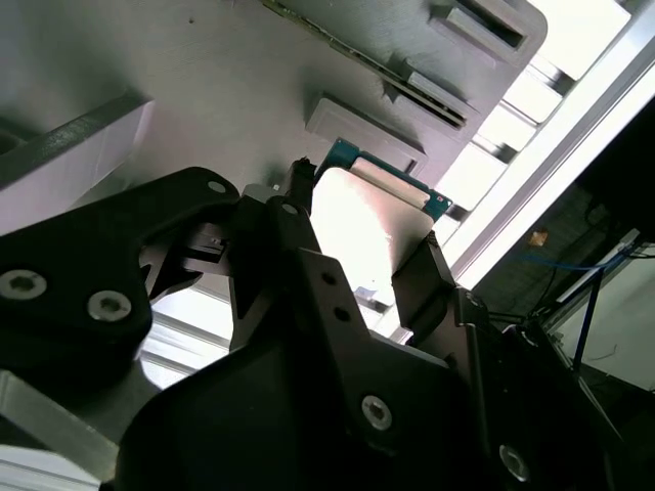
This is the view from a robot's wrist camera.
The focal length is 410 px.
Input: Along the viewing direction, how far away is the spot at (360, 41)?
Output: Somewhere near 0.172 metres.
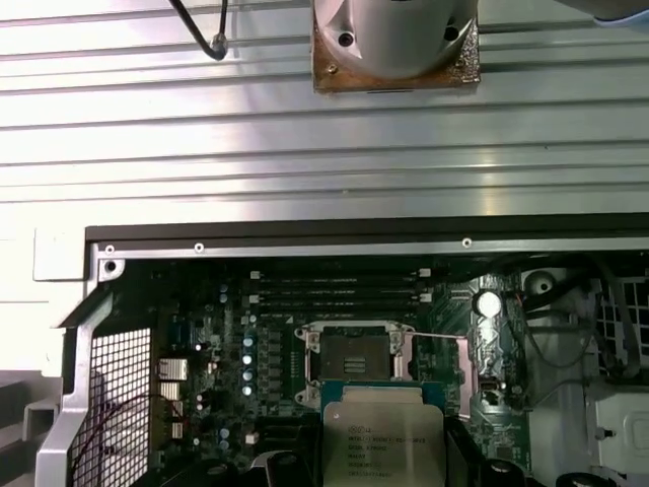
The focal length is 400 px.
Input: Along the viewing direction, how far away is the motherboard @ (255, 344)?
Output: Somewhere near 0.349 metres.
